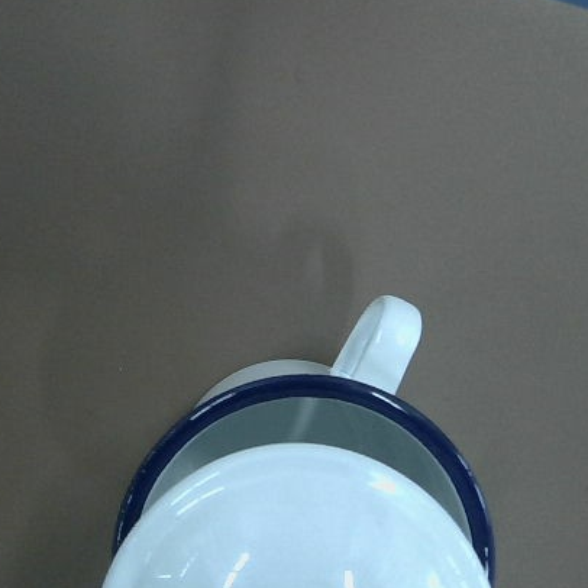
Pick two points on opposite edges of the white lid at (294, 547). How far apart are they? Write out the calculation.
Physical size ≈ 8.3 cm
Edge pixels: (120, 547), (471, 547)
Apparent size = 471 - 120 = 351 px
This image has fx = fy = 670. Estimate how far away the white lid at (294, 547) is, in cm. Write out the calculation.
Depth = focal length * physical size / apparent size = 670 * 8.3 / 351 = 15.8 cm
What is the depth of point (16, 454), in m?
0.294
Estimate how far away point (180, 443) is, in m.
0.194
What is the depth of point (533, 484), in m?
0.294
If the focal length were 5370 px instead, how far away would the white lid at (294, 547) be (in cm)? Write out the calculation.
Depth = focal length * physical size / apparent size = 5370 * 8.3 / 351 = 127.0 cm
